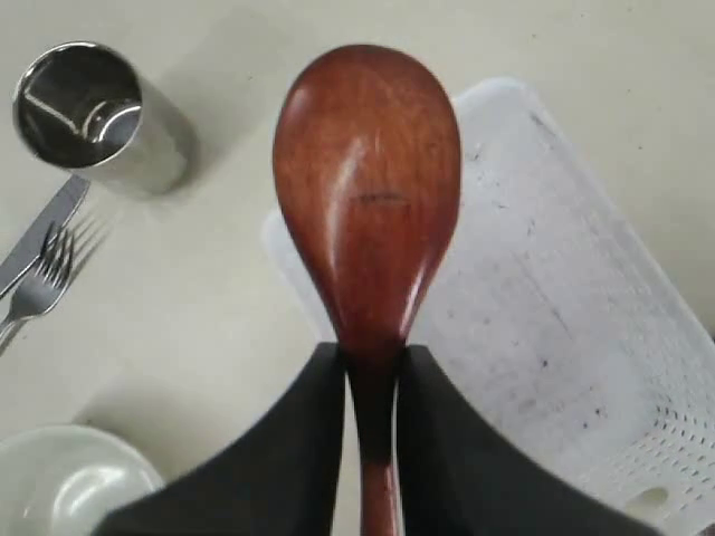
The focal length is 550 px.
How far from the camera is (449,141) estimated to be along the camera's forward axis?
12.0 cm

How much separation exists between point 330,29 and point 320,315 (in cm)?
18.4

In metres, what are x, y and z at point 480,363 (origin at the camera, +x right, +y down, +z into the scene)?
(0.075, 0.071, 0.333)

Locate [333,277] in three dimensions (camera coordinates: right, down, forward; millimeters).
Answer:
(-5, 7, 115)

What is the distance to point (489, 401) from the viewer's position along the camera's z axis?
329 mm

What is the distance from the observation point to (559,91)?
35.1 cm

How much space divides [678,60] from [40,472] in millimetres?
457

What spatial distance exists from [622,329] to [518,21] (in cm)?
20.2

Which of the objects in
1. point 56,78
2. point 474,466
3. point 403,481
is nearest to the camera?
point 474,466

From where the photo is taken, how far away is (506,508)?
6.0cm

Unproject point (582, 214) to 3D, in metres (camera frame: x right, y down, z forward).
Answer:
(0.140, -0.019, 0.342)

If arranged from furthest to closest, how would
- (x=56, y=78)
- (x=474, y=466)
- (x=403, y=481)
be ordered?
(x=56, y=78) → (x=403, y=481) → (x=474, y=466)

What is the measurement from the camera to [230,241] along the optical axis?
0.35 m

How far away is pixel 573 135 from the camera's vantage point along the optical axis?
0.35 meters

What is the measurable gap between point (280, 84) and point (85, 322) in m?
0.20

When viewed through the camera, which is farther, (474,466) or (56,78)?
(56,78)

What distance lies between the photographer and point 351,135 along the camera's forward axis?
0.370 feet

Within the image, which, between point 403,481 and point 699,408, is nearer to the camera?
point 403,481

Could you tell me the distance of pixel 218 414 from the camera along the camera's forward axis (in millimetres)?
338

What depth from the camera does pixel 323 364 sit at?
10.3 centimetres

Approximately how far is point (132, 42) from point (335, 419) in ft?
1.15

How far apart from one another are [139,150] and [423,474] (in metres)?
0.27
